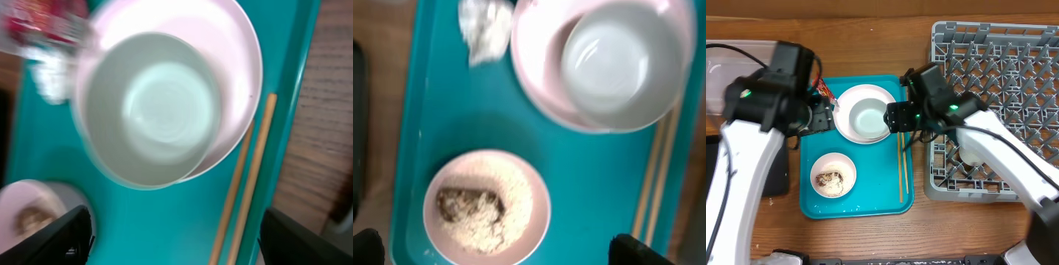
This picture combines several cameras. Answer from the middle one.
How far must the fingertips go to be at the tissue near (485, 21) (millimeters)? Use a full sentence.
The separation between the fingertips and the tissue near (485, 21) measures 240 mm.
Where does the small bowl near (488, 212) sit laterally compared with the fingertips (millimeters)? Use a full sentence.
In the left-right direction, the small bowl near (488, 212) is displaced from the claw by 9 mm to the left.
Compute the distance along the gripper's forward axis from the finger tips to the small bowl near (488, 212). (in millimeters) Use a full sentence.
Looking down the gripper's axis, the fingertips are behind the small bowl near (488, 212) by 189 mm.
